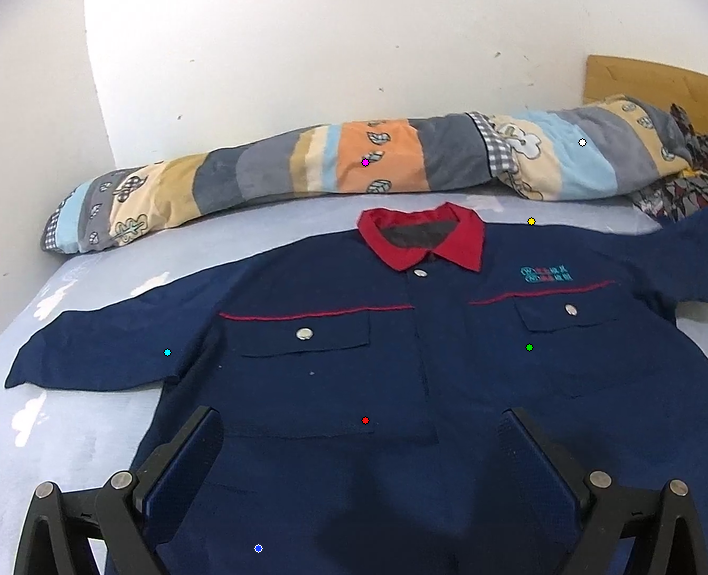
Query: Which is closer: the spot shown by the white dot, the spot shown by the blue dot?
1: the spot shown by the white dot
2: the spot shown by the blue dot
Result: 2
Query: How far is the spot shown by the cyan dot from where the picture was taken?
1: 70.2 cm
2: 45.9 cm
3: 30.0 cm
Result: 3
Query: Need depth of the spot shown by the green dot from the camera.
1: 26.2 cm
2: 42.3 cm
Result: 1
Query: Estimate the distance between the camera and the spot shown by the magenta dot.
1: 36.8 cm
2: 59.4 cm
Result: 2
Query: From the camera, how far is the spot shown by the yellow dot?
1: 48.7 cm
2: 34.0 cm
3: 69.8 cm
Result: 1
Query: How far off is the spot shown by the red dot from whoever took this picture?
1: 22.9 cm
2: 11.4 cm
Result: 1
